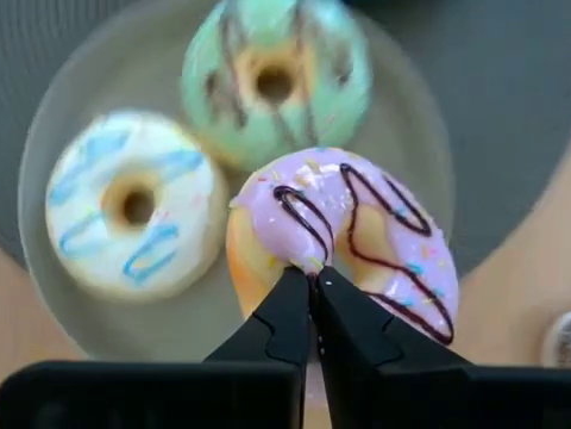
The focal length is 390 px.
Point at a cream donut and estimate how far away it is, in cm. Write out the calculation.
Location: (130, 203)
Opposite edges: (74, 142), (195, 279)
Apparent size = sqrt((195 - 74)^2 + (279 - 142)^2) = 183 px
True size: about 7.8 cm
Depth = focal length * true size / apparent size = 390 * 7.8 / 183 = 16.6 cm
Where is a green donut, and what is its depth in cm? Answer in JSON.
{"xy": [273, 81], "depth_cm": 17.0}
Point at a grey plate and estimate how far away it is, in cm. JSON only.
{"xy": [38, 179], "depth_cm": 17.4}
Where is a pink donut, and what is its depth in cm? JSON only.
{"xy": [353, 243], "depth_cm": 12.2}
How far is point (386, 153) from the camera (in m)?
0.19
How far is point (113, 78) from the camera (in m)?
0.19
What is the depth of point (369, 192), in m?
0.12
